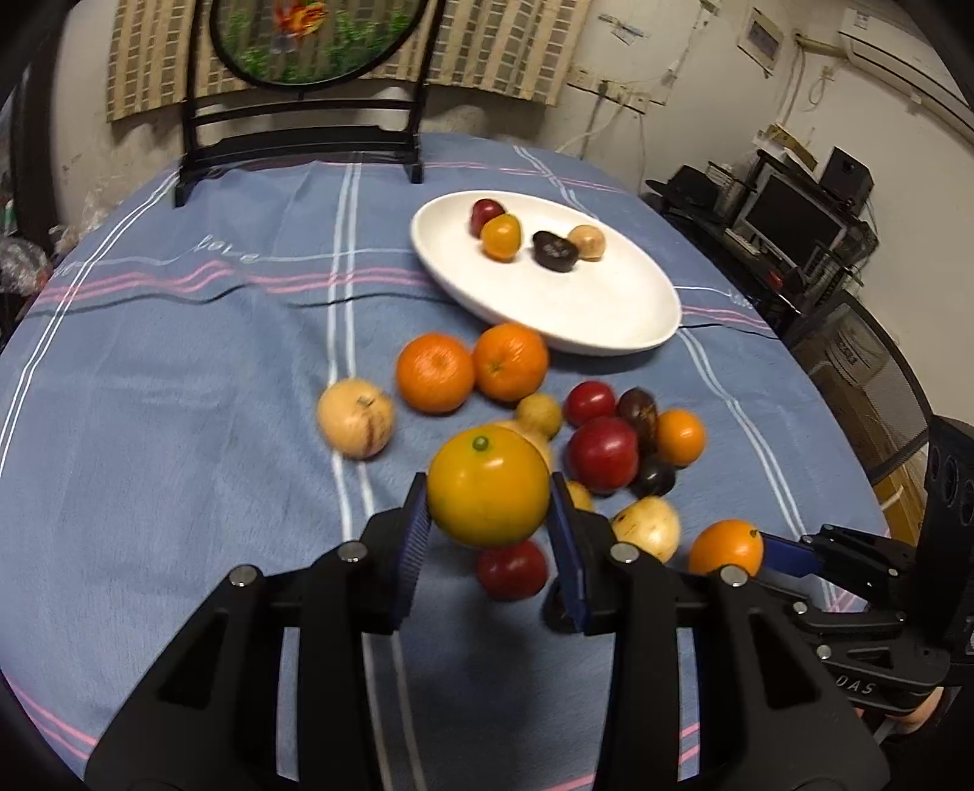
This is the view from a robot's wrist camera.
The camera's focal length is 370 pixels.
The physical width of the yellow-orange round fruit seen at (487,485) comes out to 0.035m.
